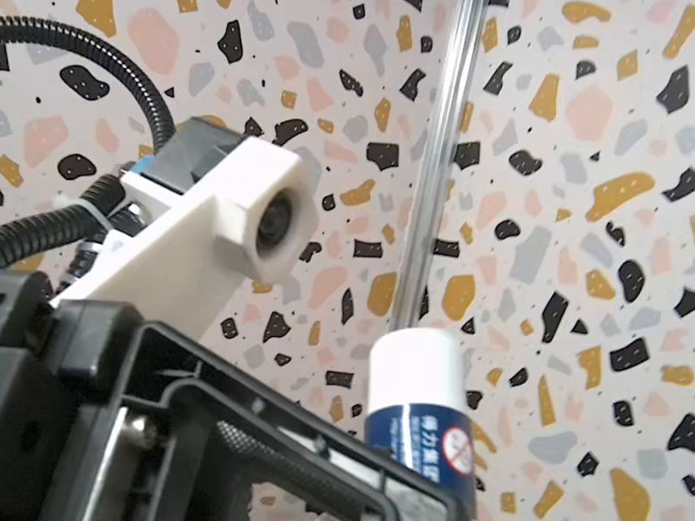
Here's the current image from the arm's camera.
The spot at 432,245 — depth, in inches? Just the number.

36

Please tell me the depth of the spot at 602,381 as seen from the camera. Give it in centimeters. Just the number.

68

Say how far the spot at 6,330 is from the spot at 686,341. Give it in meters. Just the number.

0.66

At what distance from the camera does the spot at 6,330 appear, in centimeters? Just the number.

11

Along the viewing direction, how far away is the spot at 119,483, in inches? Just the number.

5

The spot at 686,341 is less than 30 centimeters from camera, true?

No.

